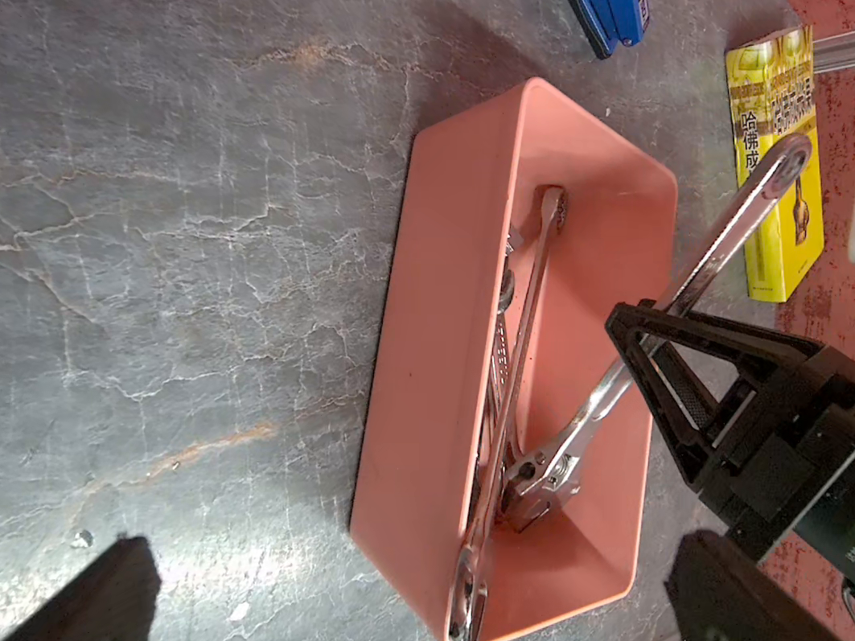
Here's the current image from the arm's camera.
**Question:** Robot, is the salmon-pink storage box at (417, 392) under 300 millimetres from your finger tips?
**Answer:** yes

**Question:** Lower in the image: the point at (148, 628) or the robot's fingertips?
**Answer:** the point at (148, 628)

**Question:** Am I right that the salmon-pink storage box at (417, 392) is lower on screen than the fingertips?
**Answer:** no

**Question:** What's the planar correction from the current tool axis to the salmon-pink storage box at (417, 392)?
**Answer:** 1 millimetre to the right, then 83 millimetres down

